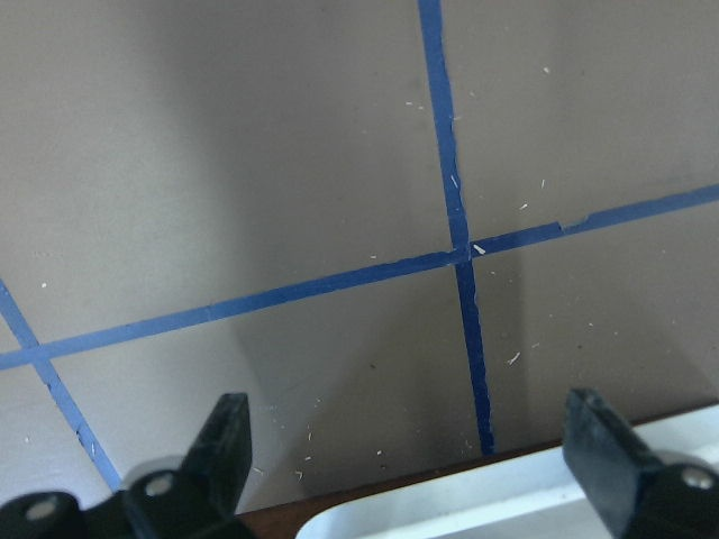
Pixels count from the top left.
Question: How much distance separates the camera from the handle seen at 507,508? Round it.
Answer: 24 centimetres

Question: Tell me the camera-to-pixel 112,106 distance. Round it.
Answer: 23 centimetres

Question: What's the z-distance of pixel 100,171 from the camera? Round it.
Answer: 25 centimetres

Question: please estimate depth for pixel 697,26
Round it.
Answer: 24 centimetres

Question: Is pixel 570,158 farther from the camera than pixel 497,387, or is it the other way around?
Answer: pixel 497,387

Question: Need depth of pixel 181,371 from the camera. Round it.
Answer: 30 centimetres

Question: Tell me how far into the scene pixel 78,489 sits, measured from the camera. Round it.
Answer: 33 centimetres

